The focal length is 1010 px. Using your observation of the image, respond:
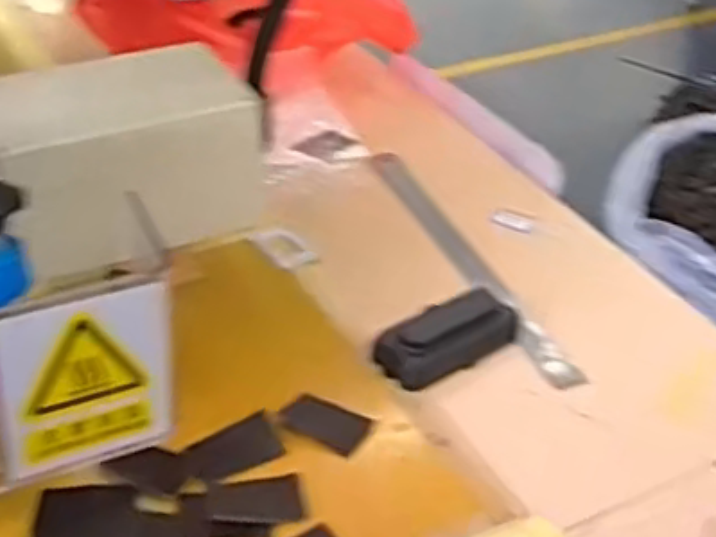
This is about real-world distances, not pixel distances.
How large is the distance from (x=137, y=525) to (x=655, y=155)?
1972mm

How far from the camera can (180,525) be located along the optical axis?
0.571 m

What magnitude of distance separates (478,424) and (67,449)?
26.0cm

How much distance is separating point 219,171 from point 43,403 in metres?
0.195

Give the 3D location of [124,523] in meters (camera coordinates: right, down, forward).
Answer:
(-0.127, 0.138, 0.566)

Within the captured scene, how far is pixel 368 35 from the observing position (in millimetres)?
1015

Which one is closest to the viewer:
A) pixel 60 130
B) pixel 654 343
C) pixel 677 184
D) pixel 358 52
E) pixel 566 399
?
pixel 60 130

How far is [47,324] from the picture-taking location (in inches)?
18.56

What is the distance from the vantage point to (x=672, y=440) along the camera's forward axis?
644 millimetres

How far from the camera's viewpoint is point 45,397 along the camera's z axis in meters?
0.494

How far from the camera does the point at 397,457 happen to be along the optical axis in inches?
24.64

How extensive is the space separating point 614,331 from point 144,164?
0.385 m

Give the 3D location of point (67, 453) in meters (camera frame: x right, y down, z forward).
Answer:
(-0.145, 0.092, 0.519)

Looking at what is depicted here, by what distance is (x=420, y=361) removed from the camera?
67.8 cm

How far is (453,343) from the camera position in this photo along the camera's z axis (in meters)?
0.687

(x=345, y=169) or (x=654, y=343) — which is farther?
(x=345, y=169)

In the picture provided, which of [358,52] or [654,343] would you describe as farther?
[358,52]

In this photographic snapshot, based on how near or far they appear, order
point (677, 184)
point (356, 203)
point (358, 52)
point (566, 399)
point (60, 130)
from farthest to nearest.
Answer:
1. point (677, 184)
2. point (358, 52)
3. point (356, 203)
4. point (566, 399)
5. point (60, 130)

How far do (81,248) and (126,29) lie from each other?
0.379 m

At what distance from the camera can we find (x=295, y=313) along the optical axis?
706 millimetres

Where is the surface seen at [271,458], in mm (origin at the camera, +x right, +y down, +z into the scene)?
(-51, 113, 616)

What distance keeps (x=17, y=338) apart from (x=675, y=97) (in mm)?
2437

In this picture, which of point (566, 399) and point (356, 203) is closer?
point (566, 399)
